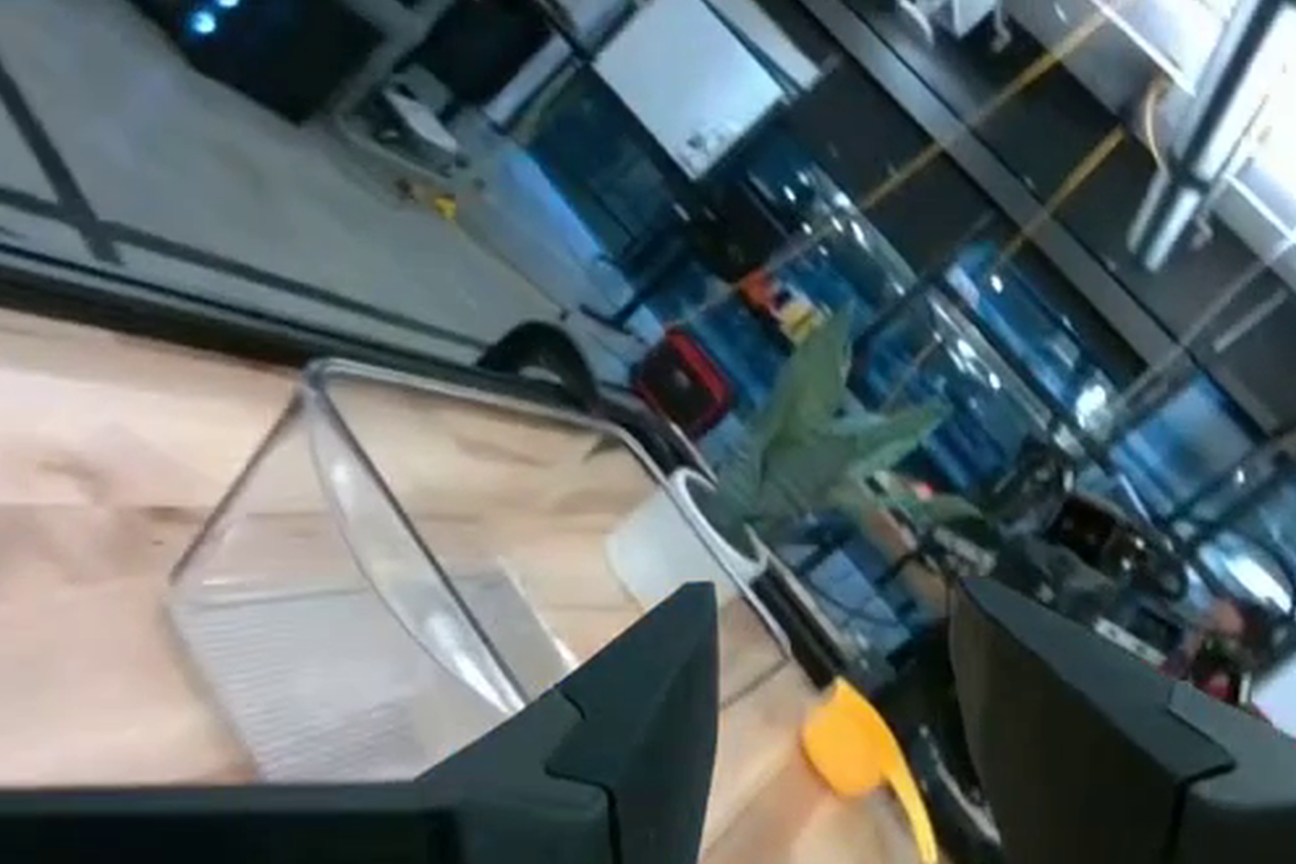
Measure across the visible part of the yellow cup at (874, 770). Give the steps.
True span ≈ 11.9 cm
Edges: (815, 710), (931, 827)
Apparent span = sqrt((931 - 815)^2 + (827 - 710)^2) = 165 px
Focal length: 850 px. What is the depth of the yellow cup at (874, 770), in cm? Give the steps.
Distance from the camera = focal length * true span / apparent span = 850 * 11.9 / 165 = 61.3 cm
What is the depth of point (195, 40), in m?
2.755
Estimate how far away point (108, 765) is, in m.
0.233
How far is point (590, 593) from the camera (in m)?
0.537
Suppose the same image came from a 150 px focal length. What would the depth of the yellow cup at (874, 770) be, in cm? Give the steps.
Distance from the camera = focal length * true span / apparent span = 150 * 11.9 / 165 = 10.8 cm
